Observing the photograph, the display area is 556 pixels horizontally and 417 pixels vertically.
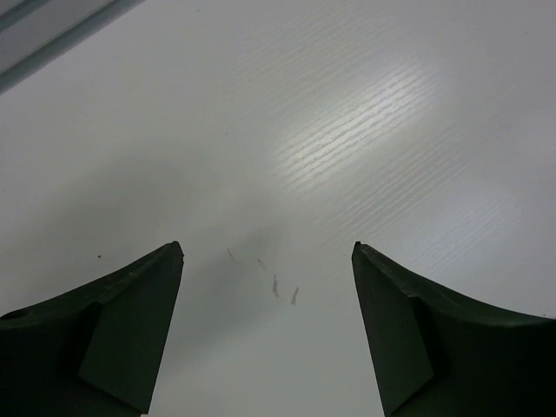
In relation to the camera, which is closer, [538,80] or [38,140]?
[38,140]

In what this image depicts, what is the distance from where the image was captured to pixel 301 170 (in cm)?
24.7

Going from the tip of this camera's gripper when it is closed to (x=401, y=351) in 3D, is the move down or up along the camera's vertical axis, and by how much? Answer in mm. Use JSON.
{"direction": "down", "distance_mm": 19}

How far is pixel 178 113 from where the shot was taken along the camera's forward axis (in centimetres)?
23.2

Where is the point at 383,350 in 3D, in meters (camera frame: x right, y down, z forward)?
(0.032, 0.044, 0.105)

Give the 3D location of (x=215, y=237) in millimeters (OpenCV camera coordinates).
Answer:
(-47, 21, 244)

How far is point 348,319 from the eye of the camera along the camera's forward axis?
0.866 ft

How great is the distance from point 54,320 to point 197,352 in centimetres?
20.2

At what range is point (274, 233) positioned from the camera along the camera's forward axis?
24.9 cm

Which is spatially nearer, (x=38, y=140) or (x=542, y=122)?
(x=38, y=140)

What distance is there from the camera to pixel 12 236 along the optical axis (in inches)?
8.93

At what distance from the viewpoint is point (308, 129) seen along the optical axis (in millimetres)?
244

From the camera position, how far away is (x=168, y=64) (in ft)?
0.747

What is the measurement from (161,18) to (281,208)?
151mm

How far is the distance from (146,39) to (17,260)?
0.565 feet

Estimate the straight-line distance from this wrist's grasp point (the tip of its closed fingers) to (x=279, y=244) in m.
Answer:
0.102

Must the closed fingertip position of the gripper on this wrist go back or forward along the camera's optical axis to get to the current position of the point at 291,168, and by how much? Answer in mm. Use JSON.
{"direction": "forward", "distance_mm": 97}

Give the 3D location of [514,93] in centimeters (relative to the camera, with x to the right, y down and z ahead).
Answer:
(18.1, -9.0, 26.2)

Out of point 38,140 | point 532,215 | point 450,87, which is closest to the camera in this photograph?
point 38,140

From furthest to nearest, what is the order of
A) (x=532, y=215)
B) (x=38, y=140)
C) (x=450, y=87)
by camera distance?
(x=532, y=215), (x=450, y=87), (x=38, y=140)

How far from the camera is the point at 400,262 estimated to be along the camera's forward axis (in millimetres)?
264

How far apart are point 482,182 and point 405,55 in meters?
0.116

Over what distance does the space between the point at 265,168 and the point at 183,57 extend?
92 millimetres

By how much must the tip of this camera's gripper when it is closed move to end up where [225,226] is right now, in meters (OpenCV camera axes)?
(-0.033, -0.006, 0.095)

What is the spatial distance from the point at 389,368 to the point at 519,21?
0.943 ft

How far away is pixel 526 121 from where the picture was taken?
0.265 meters

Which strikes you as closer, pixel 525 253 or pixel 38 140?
pixel 38 140
